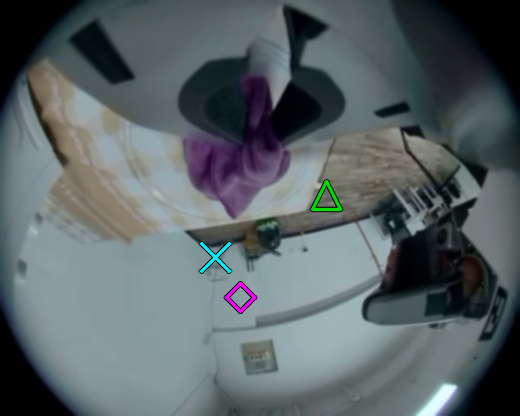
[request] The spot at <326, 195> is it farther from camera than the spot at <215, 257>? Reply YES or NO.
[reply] NO
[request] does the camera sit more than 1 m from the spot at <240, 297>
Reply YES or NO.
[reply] YES
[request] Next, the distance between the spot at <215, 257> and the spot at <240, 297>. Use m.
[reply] That's roughly 0.78 m.
